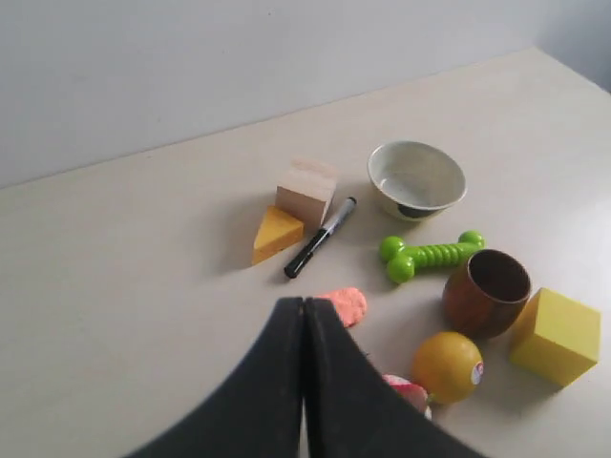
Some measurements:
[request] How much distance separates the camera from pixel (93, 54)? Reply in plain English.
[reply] In this image, the depth of pixel (93, 54) is roughly 0.518 metres.
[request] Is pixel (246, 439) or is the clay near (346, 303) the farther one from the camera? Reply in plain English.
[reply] In this photo, of pixel (246, 439) and the clay near (346, 303), the more distant one is the clay near (346, 303).
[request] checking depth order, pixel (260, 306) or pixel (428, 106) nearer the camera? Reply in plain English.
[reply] Of pixel (428, 106) and pixel (260, 306), the one nearer the lens is pixel (260, 306).
